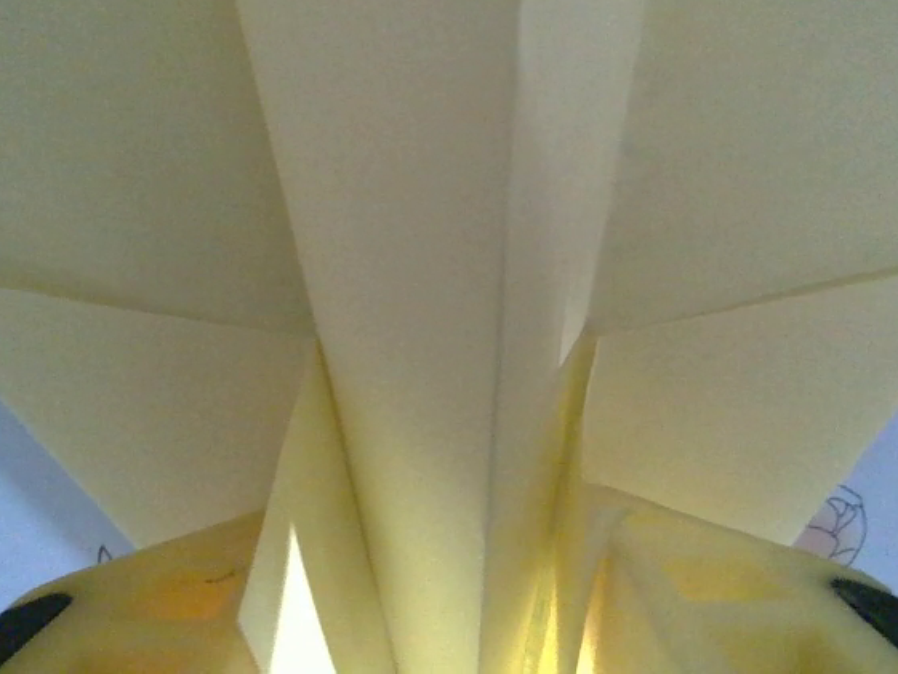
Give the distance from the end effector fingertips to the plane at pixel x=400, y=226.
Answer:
About 46 millimeters from the plane at pixel x=400, y=226.
